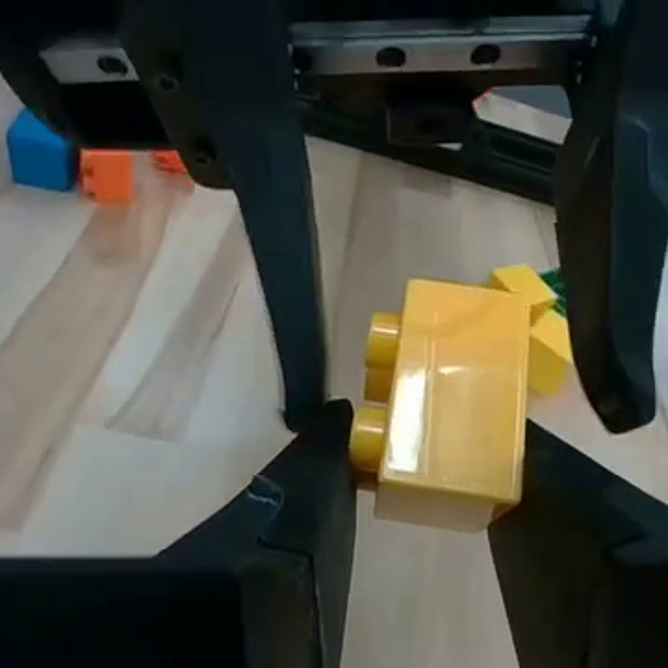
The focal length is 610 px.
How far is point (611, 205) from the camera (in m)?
0.100
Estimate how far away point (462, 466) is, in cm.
8.0
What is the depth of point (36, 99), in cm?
13.0
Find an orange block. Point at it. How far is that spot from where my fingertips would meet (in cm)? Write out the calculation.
Where the fingertips would meet: pixel (429, 434), depth ≈ 10.9 cm
Orange block: pixel (106, 166), depth ≈ 32.5 cm
Forward = object depth - fingertip depth = 32.5 - 10.9 = 21.6 cm
Right of the fingertips ≈ -15.3 cm
Down from the fingertips ≈ -10.8 cm
Distance = sqrt(forward^2 + right^2 + down^2) = sqrt(21.6^2 + (-15.3)^2 + (-10.8)^2) = 28.6 cm
